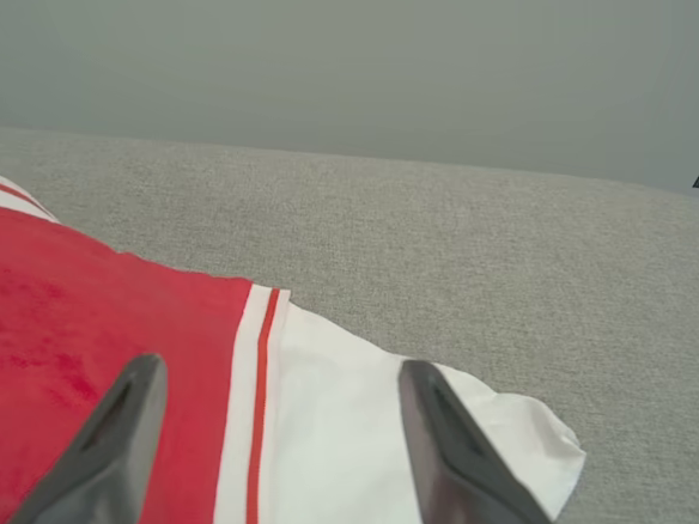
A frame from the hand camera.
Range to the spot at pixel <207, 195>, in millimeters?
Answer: 313 millimetres
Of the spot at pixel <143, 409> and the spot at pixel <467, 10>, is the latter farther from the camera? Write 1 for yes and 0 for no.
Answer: 1
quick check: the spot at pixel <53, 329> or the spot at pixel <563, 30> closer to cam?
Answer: The spot at pixel <53, 329>
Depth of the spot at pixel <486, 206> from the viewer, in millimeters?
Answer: 352 millimetres
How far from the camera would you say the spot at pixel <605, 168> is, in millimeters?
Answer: 594 millimetres
